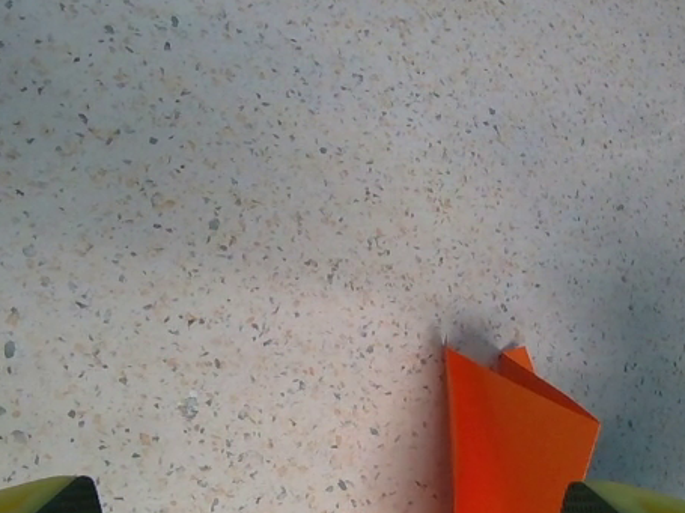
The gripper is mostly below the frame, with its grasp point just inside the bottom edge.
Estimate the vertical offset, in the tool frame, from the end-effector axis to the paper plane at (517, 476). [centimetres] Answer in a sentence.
It's 9.9 cm down.

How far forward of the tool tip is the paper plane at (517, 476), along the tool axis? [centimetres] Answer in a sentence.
That'd be 11.0 cm.

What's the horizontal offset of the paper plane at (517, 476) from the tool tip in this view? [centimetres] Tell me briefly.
From here, 7.6 cm right.

